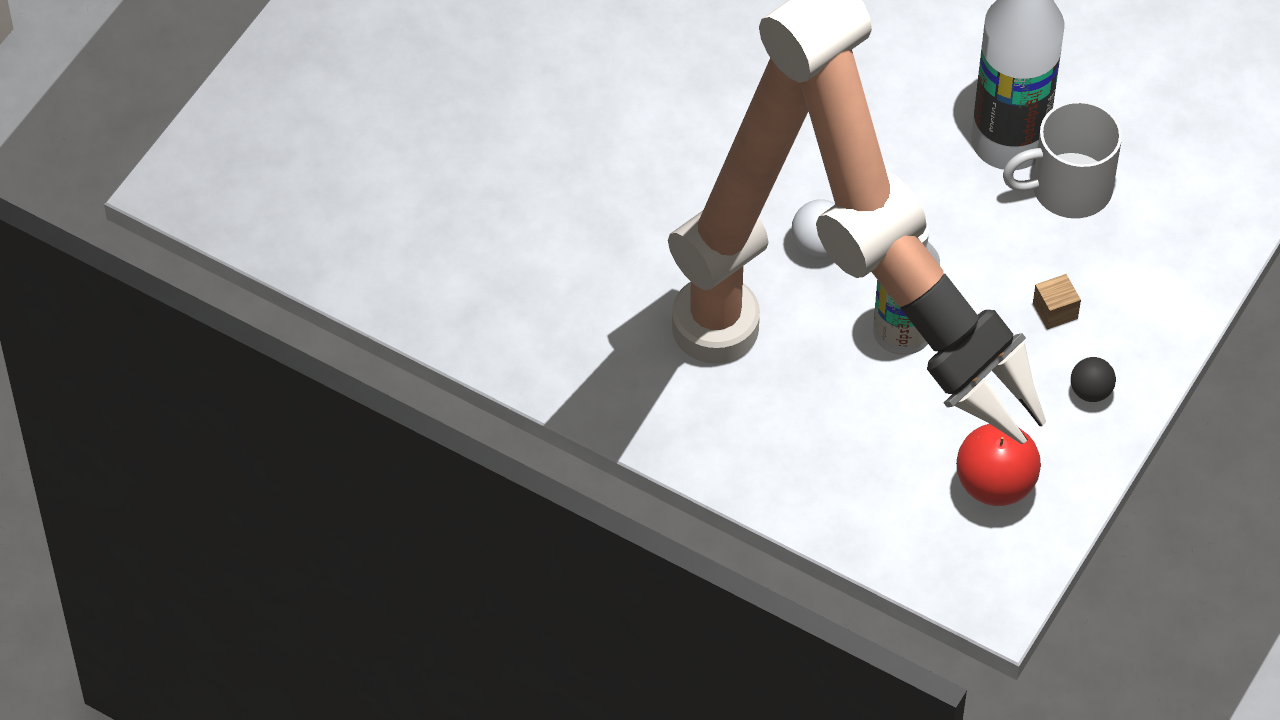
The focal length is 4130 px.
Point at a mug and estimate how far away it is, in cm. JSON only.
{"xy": [1072, 160], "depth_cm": 406.9}
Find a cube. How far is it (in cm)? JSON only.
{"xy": [1056, 301], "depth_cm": 394.3}
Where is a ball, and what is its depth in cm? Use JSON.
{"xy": [1093, 379], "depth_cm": 388.7}
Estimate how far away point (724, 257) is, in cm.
381.0
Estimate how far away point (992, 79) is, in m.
3.962
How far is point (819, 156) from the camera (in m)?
4.076
